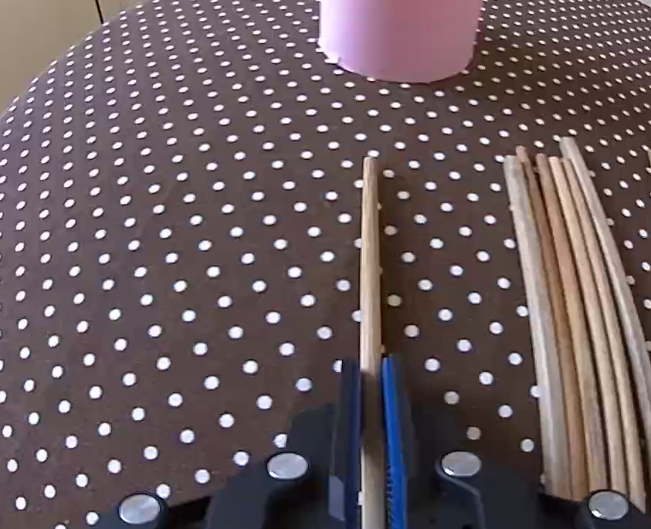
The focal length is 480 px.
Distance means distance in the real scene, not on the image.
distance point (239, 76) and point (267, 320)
13.2 cm.
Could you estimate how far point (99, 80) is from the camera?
22.1 cm.
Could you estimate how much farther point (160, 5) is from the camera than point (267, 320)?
12.7 cm.
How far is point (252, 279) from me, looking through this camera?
15.3 cm.
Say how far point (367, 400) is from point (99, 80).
21.2 cm.
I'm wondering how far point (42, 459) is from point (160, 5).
27.8 cm.
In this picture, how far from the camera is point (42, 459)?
11.7 cm.
